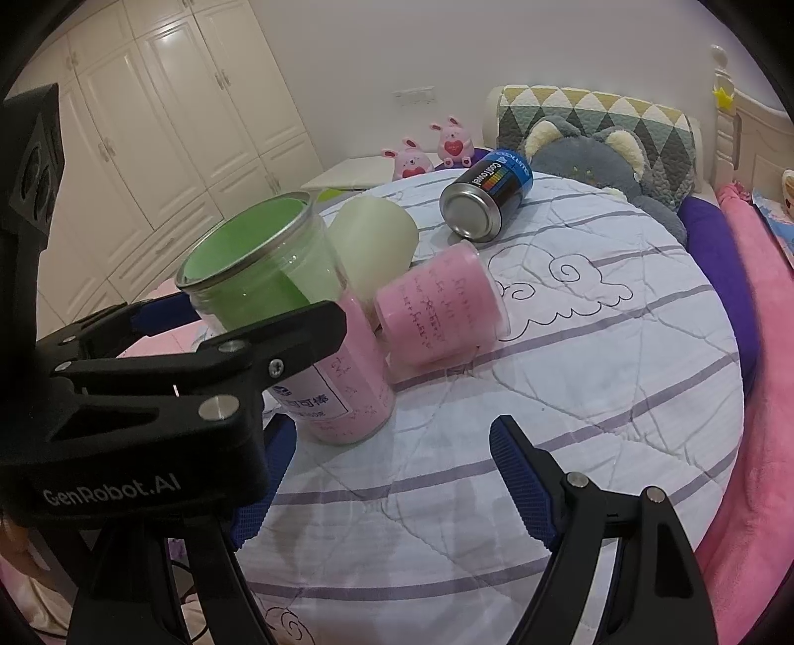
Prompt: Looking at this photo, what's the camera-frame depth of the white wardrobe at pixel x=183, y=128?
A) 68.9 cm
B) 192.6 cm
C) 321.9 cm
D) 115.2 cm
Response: D

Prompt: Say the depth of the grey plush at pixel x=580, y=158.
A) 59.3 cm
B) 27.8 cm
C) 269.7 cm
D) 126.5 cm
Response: A

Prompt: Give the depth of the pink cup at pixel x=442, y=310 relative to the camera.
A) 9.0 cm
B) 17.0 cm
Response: B

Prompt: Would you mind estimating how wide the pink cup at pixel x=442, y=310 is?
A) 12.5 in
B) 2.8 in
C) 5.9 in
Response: B

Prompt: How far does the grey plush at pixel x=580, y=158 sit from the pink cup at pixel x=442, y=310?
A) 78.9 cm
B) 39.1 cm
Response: A

